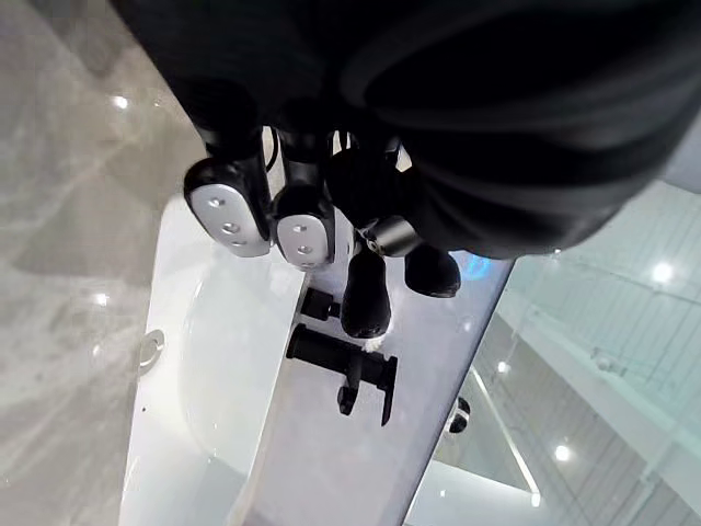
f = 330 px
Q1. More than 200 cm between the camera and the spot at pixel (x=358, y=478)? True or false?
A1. False.

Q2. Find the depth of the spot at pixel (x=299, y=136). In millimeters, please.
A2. Roughly 78 mm.

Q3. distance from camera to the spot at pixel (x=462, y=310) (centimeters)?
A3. Approximately 56.4 cm.

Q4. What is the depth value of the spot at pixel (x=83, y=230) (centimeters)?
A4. Somewhere near 9.2 cm.

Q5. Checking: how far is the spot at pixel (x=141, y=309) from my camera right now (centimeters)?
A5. Approximately 12.8 cm.

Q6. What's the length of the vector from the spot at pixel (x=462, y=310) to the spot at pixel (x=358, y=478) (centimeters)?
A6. Looks like 39.7 cm.

